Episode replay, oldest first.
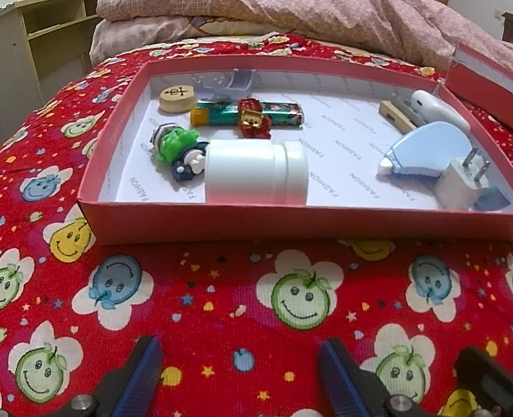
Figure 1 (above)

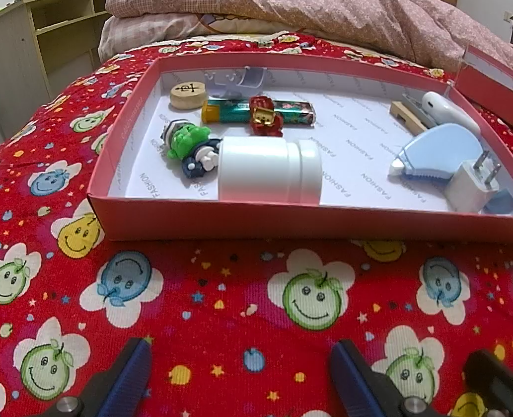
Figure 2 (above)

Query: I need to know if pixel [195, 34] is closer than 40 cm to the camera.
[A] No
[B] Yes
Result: [A] No
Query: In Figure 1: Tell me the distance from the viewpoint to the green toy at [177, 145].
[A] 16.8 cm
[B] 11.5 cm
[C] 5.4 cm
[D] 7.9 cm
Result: [A] 16.8 cm
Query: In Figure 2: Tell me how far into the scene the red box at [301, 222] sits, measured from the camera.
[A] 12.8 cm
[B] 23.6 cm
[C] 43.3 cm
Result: [A] 12.8 cm
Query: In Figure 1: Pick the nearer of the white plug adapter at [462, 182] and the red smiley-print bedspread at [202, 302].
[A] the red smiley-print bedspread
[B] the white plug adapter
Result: [A] the red smiley-print bedspread
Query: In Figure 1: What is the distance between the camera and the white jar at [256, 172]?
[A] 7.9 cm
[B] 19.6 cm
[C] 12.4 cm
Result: [C] 12.4 cm
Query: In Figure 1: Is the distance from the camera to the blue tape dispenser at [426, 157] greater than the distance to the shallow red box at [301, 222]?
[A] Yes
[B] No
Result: [A] Yes
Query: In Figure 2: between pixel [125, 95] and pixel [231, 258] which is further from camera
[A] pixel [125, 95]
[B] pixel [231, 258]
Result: [A] pixel [125, 95]
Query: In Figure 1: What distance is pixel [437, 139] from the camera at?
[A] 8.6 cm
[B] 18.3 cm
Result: [B] 18.3 cm
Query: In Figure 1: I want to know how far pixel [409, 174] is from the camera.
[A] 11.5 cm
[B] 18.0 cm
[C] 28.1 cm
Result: [B] 18.0 cm
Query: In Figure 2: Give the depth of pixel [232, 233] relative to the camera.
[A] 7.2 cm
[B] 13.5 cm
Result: [B] 13.5 cm
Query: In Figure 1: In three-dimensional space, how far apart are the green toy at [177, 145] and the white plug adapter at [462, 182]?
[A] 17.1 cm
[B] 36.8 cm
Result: [A] 17.1 cm
